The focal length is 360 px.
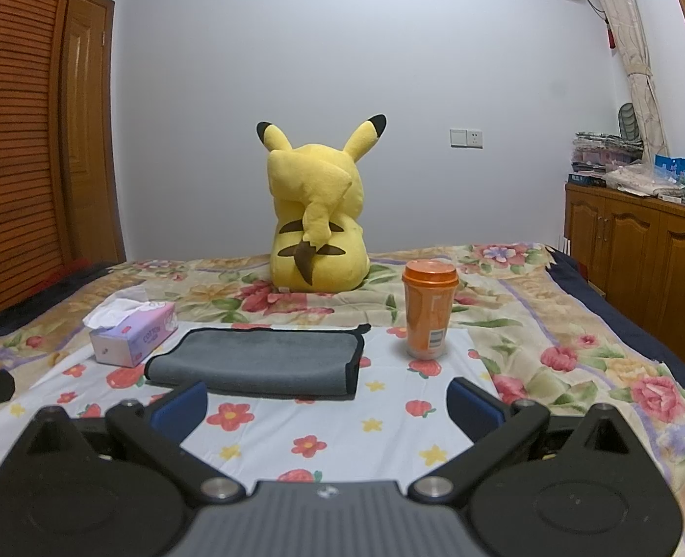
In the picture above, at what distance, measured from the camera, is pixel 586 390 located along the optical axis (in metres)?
0.410

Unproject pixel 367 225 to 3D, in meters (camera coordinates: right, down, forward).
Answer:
(0.127, -0.267, 1.800)

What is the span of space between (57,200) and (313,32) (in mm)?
1400

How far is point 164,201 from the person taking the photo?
5.939ft

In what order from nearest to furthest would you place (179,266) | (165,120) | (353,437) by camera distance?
(353,437) → (179,266) → (165,120)

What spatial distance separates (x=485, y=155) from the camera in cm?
165.3

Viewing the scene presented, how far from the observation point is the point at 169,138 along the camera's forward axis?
170.0 cm

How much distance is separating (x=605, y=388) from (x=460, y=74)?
1.638 metres

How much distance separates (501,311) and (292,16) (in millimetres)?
1710

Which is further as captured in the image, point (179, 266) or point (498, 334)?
point (179, 266)

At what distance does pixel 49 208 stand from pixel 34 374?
613mm

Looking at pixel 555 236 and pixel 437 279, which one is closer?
pixel 437 279

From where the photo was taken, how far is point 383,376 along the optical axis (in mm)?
471

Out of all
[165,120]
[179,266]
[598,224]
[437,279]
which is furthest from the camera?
[165,120]

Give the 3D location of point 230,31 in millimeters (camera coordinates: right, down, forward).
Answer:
(-566, -1304, 1515)

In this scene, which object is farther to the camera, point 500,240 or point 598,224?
point 500,240

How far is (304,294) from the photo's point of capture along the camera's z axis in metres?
0.807

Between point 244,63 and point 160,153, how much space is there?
663 millimetres

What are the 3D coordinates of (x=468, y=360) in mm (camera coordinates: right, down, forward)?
(185, 118, 501)

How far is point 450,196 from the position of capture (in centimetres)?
173.0

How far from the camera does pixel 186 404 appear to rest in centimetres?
10.4

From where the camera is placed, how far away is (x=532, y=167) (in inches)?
64.53

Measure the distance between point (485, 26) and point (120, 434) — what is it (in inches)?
81.95
